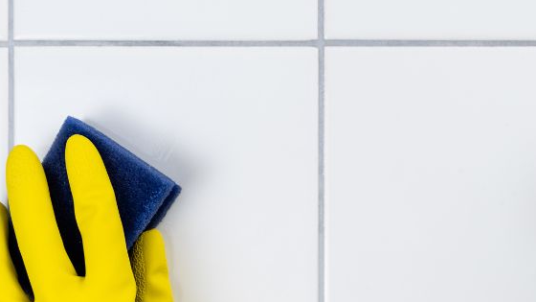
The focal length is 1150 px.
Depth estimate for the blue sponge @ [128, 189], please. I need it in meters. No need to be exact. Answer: 0.59m
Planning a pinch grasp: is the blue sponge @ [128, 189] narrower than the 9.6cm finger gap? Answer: Yep
